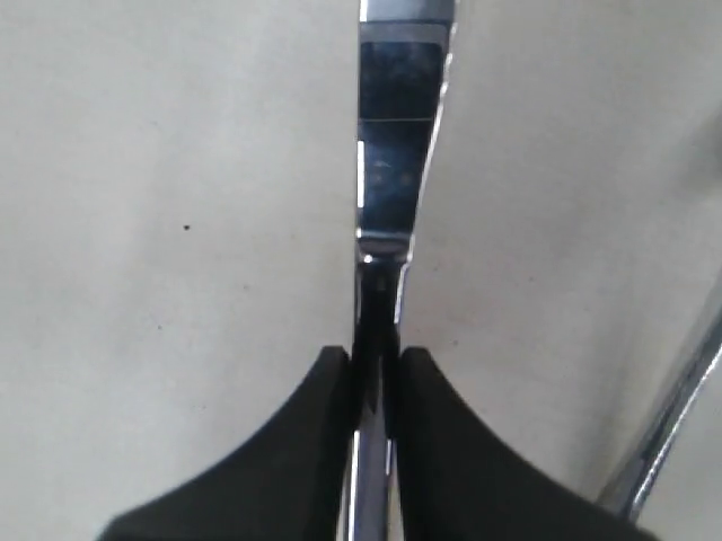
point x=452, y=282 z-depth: 131 millimeters
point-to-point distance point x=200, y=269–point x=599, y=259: 92 millimeters
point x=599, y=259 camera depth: 128 millimeters
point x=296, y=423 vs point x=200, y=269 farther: point x=200, y=269
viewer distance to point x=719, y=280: 129 millimeters
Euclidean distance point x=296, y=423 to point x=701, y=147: 102 millimeters
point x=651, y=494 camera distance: 146 millimeters
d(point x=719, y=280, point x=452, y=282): 61 millimeters
